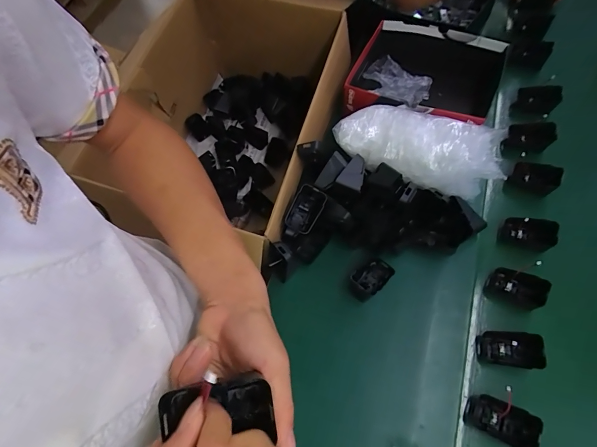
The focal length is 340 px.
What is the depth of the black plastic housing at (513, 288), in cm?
49.9
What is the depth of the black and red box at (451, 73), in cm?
64.5
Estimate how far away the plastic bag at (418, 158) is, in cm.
54.2
